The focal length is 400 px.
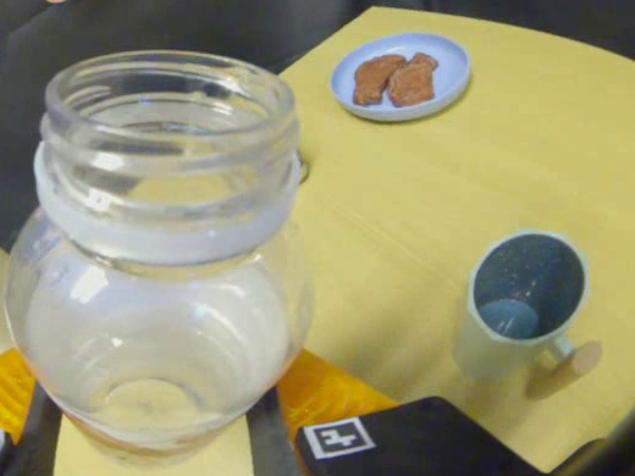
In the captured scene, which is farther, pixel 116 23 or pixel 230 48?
pixel 230 48

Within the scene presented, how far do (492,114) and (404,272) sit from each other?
0.270m

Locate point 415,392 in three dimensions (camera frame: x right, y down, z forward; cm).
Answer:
(8.9, 13.7, 29.0)

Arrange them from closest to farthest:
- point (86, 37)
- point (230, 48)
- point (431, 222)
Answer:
point (431, 222), point (86, 37), point (230, 48)

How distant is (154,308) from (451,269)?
1.057 ft

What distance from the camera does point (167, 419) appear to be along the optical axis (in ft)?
0.267

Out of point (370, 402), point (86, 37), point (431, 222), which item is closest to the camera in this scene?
point (370, 402)

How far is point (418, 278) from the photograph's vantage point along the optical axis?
14.16 inches

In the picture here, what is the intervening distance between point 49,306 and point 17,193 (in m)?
0.728

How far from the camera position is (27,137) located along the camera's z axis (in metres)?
0.546

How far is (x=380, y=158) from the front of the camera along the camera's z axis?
47.9cm

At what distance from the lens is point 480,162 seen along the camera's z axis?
42.1cm

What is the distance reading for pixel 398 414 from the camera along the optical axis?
0.091 metres

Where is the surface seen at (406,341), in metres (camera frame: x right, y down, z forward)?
(0.080, 0.098, 0.323)

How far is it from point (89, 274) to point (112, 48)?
676mm

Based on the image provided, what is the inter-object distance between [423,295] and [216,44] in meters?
0.624

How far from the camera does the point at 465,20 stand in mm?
642

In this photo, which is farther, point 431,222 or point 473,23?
point 473,23

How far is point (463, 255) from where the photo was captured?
35.8 cm

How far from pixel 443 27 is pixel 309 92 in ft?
1.028

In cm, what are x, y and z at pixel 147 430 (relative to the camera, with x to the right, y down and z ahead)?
(-3.6, 5.7, 8.3)

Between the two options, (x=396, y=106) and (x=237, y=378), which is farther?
(x=396, y=106)

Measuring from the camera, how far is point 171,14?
0.569 m
